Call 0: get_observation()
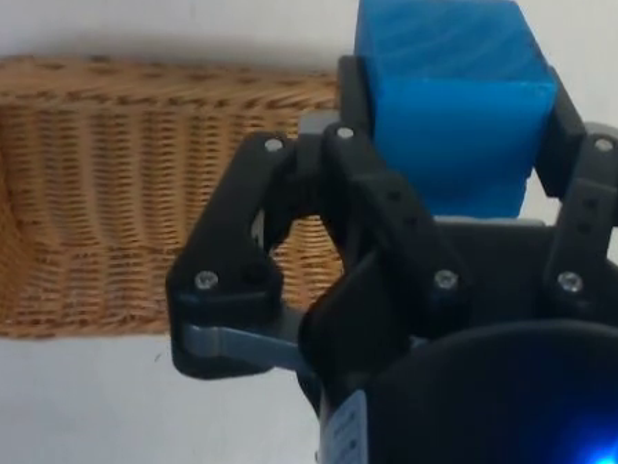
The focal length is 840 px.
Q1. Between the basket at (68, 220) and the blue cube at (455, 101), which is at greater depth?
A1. basket

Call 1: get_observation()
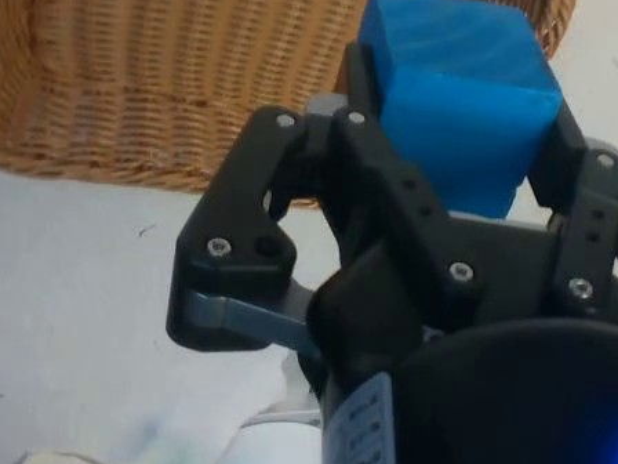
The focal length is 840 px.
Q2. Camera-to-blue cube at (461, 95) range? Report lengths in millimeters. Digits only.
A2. 198

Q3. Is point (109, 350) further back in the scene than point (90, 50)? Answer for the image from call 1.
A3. yes

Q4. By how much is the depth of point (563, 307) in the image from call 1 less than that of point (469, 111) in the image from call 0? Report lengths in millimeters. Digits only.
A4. 64

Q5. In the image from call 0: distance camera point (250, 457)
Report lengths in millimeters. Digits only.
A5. 745

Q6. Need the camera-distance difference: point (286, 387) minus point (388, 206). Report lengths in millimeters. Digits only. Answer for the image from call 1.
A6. 571

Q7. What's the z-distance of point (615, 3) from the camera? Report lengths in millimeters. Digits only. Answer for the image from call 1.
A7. 512

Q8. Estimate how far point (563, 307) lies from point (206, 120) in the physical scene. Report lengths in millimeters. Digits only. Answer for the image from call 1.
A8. 388

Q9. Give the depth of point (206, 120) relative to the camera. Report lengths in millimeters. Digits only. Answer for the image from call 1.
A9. 499

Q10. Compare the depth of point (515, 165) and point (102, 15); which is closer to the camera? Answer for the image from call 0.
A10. point (515, 165)

